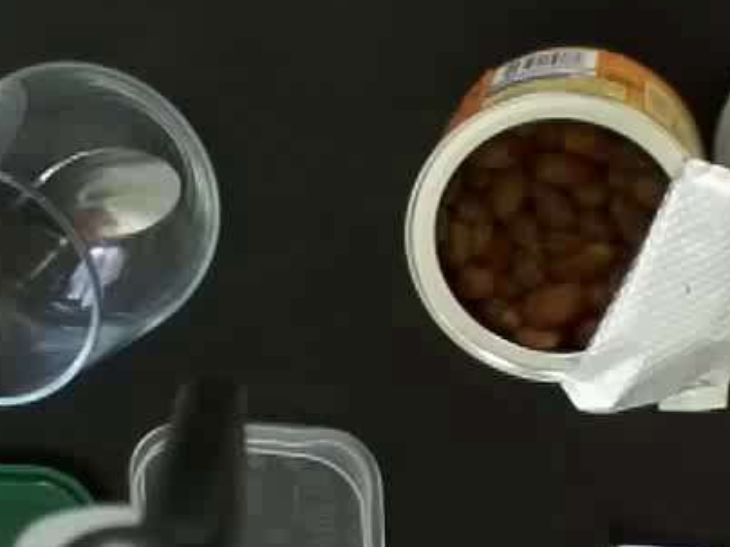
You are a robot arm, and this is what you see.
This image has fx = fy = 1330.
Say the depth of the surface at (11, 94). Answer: 0.444 m
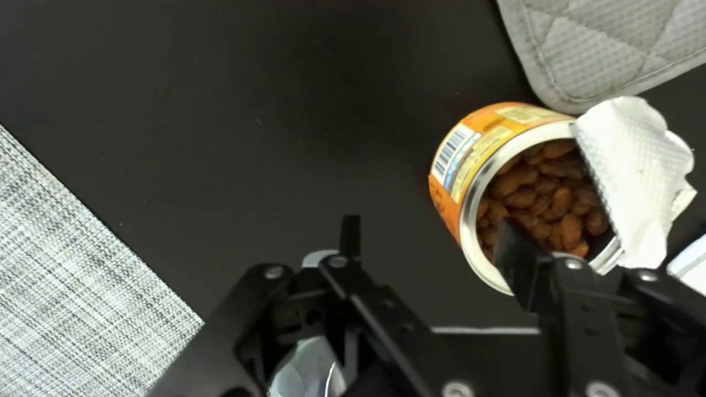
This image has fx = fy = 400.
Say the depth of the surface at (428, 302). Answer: 0.267 m
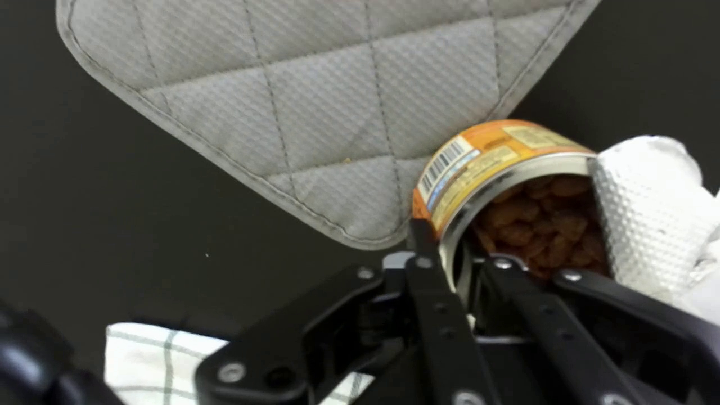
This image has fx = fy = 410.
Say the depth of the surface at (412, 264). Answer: 0.128 m
